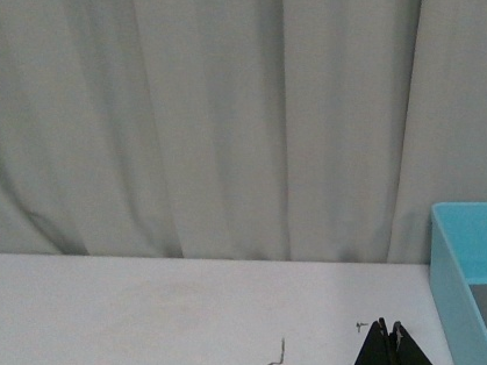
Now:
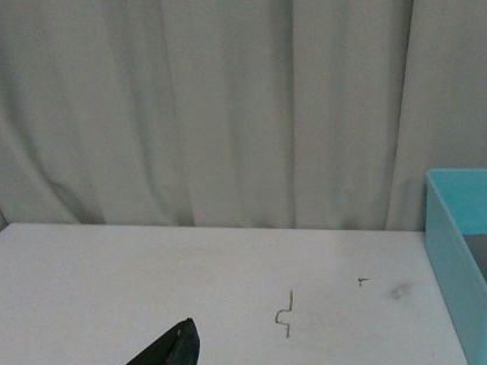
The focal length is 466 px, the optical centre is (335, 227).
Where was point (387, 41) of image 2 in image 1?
[388, 66]
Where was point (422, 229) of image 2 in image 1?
[426, 262]
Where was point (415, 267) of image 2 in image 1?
[418, 309]
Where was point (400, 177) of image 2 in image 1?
[403, 209]
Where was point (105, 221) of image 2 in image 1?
[87, 252]
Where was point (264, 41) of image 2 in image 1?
[252, 66]
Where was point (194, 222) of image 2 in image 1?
[182, 253]
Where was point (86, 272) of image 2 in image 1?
[63, 313]
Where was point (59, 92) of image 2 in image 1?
[31, 120]
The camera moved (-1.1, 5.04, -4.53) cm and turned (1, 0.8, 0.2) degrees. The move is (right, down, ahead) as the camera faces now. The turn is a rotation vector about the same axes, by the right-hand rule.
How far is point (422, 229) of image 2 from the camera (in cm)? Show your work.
In image 1: (426, 262)
Lens distortion: small
With the camera's turn undone = (426, 262) rotated by (-1, -0.8, -0.2) degrees = (420, 270)
Disparity in y = 270 − 229 = 41 px
Pixels from centre = 270 − 227 = 43 px
Depth = (focal length × move down − pixels from centre × move ahead) / disparity = (466 × 5.04 − 43 × (-4.53)) / 41 = (2348.64 − (-194.79)) / 41 = 2543.43 / 41 = 62.0 cm
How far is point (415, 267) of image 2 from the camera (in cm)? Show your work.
In image 1: (418, 309)
Lens distortion: small
With the camera's turn undone = (418, 309) rotated by (-1, -0.8, -0.2) degrees = (412, 317)
Disparity in y = 317 − 267 = 50 px
Pixels from centre = 317 − 227 = 90 px
Depth = (focal length × move down − pixels from centre × move ahead) / disparity = (466 × 5.04 − 90 × (-4.53)) / 50 = (2348.64 − (-407.7)) / 50 = 2756.34 / 50 = 55.1 cm
